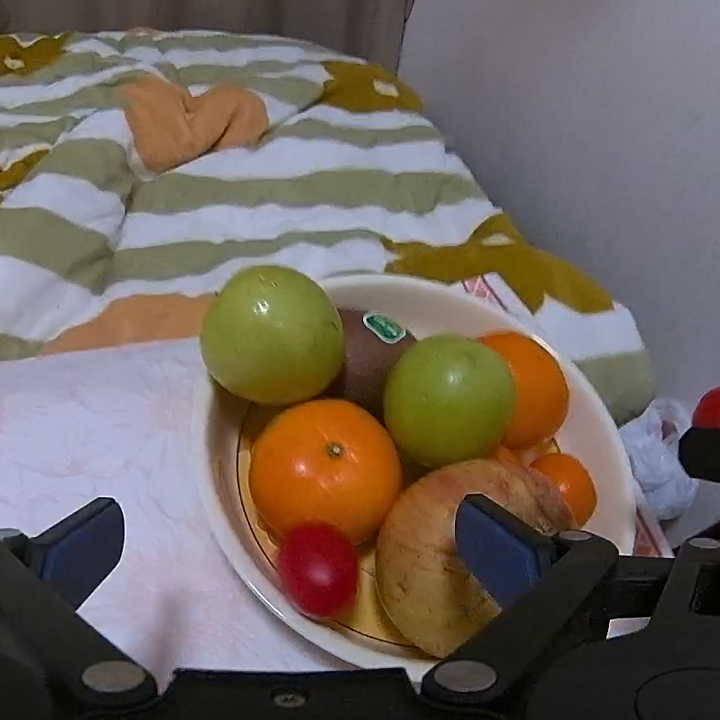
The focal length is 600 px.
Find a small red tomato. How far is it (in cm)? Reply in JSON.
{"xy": [318, 569], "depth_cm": 18.5}
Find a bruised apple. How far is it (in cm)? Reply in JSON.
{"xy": [428, 573], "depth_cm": 17.5}
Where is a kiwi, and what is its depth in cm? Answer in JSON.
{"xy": [368, 350], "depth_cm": 25.3}
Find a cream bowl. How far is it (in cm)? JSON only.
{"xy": [595, 405], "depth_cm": 27.1}
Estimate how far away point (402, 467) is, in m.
0.228
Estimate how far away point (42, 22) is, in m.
1.057
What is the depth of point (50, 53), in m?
0.890
